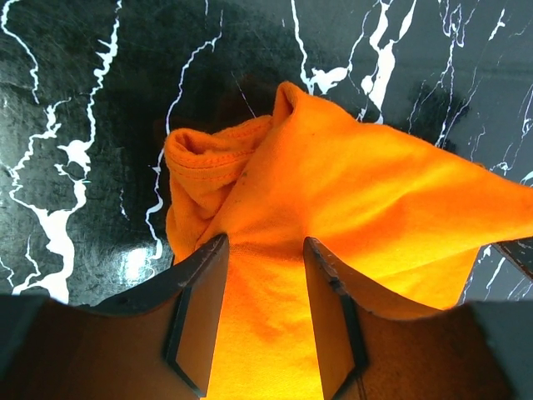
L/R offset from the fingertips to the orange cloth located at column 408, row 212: 7 centimeters to the right
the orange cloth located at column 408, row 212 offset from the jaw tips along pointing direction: 2 centimeters
